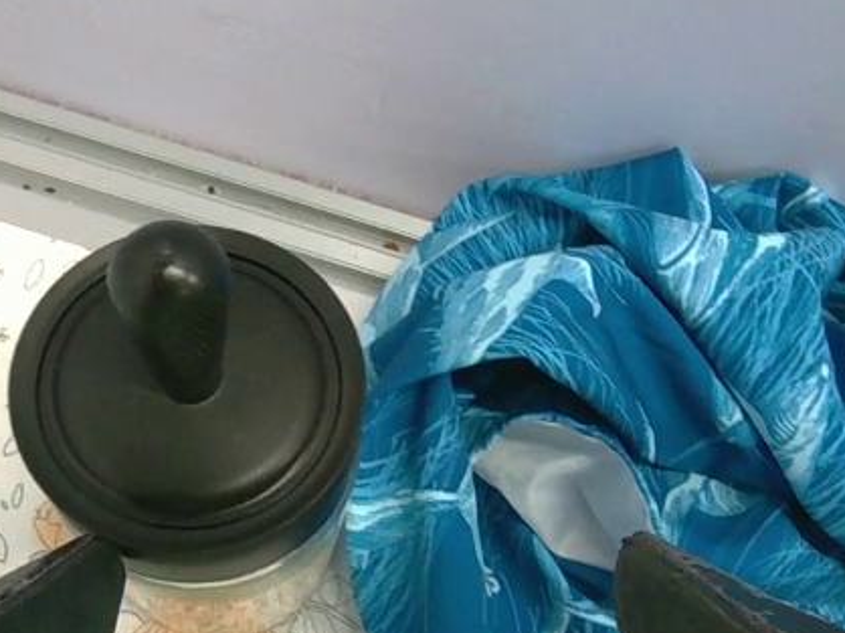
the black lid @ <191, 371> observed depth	5.3 in
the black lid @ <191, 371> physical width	2.5 in
